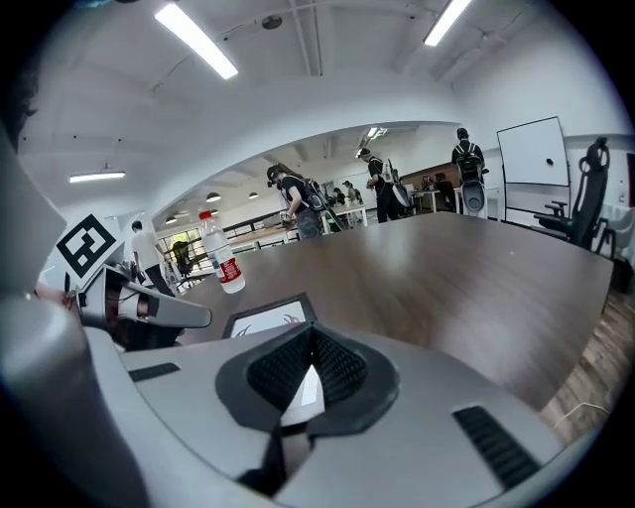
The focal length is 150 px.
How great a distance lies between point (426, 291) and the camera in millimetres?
197

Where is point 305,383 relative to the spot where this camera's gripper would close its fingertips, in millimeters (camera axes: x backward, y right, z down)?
(-9, -2, 75)

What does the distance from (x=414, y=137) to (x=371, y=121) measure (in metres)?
2.055

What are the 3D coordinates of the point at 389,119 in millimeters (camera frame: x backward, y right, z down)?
(-1963, 1307, -2285)

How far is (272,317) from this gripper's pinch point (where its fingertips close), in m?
0.146

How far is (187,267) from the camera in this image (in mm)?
2856

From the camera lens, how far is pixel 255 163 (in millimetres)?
3919

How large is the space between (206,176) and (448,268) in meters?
3.719

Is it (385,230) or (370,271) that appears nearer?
(370,271)

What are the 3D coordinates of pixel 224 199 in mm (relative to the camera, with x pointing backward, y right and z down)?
(-4354, -2946, -1646)

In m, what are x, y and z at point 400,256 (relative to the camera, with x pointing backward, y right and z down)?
(-0.328, 0.204, 0.015)

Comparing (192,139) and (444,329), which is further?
(192,139)

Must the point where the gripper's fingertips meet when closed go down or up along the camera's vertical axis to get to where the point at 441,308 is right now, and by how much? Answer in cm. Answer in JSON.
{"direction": "down", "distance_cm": 2.4}

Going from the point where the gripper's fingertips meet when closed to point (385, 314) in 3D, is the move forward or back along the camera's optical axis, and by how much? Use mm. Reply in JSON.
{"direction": "forward", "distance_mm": 78}

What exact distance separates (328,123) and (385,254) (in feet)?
9.136

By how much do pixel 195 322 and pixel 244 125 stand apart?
3.350 m

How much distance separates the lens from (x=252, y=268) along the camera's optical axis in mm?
530

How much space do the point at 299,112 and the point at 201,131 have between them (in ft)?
6.753

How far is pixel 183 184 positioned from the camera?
2593 mm

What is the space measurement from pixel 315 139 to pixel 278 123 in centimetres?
71.8

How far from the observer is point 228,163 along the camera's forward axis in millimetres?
2419

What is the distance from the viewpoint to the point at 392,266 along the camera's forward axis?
0.975 ft

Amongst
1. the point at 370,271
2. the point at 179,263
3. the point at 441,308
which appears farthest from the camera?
the point at 179,263

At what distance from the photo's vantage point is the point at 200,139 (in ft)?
7.301

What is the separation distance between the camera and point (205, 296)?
382 millimetres

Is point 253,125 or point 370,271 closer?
point 370,271

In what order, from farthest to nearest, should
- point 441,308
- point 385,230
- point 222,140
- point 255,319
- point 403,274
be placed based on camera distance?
point 222,140 > point 385,230 > point 403,274 > point 255,319 > point 441,308
